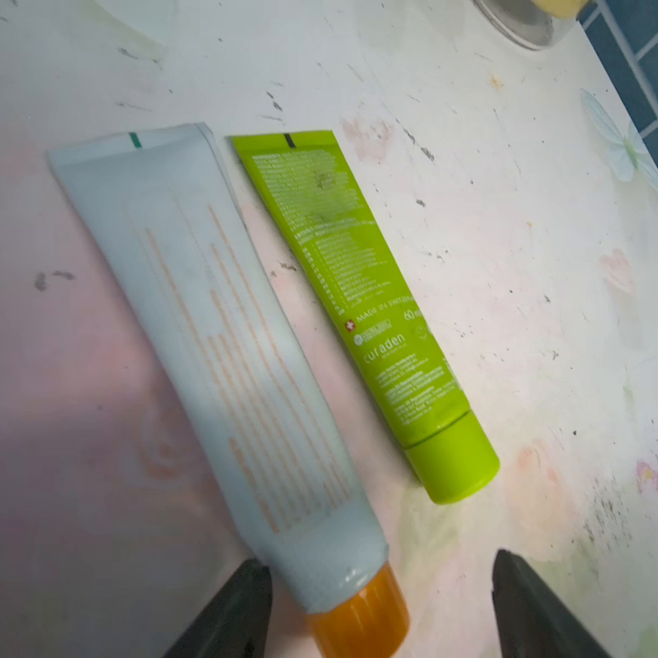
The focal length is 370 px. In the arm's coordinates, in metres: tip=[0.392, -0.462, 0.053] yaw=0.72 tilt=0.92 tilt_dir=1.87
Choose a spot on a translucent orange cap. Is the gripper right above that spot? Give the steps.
Translucent orange cap: at (359, 614)
Spot straight below the gripper: (364, 545)
Gap right in the image: about -0.001 m
Gap up in the image: about -0.015 m
Image right, in the arm's axes = (cos(yaw), sin(yaw)) = (cos(0.72), sin(0.72)) = (0.752, 0.659)
Image up, in the arm's axes = (-sin(yaw), cos(yaw)) = (-0.659, 0.752)
Move = gap right * image right + gap up * image up = -0.001 * (0.752, 0.659) + (-0.015) * (-0.659, 0.752) = (0.009, -0.012) m
New position = tip + move = (0.392, -0.462) + (0.009, -0.012) = (0.401, -0.474) m
Length of the move = sqrt(0.009^2 + (-0.012)^2) = 0.015 m
Lined up (within 0.02 m)? 0.015 < 0.02, so yes
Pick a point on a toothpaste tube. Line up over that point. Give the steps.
Toothpaste tube: at (231, 353)
Spot straight below the gripper: (364, 545)
Gap right in the image: about -0.040 m
Gap up in the image: about 0.051 m
Image right, in the arm's axes = (cos(yaw), sin(yaw)) = (cos(0.72), sin(0.72)) = (0.752, 0.659)
Image up, in the arm's axes = (-sin(yaw), cos(yaw)) = (-0.659, 0.752)
Move = gap right * image right + gap up * image up = -0.040 * (0.752, 0.659) + 0.051 * (-0.659, 0.752) = (-0.064, 0.012) m
New position = tip + move = (0.392, -0.462) + (-0.064, 0.012) = (0.328, -0.450) m
Length of the move = sqrt((-0.064)^2 + 0.012^2) = 0.065 m
Lined up to begin with (within 0.02 m)? 0.065 >= 0.02, so no
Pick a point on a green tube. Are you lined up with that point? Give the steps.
Green tube: at (363, 319)
Spot straight below the gripper: (364, 545)
Gap right in the image: about 0.003 m
Gap up in the image: about 0.070 m
Image right, in the arm's axes = (cos(yaw), sin(yaw)) = (cos(0.72), sin(0.72)) = (0.752, 0.659)
Image up, in the arm's axes = (-sin(yaw), cos(yaw)) = (-0.659, 0.752)
Move = gap right * image right + gap up * image up = 0.003 * (0.752, 0.659) + 0.070 * (-0.659, 0.752) = (-0.044, 0.055) m
New position = tip + move = (0.392, -0.462) + (-0.044, 0.055) = (0.348, -0.407) m
Length of the move = sqrt((-0.044)^2 + 0.055^2) = 0.070 m
Lined up (within 0.02 m)? 0.070 >= 0.02, so no
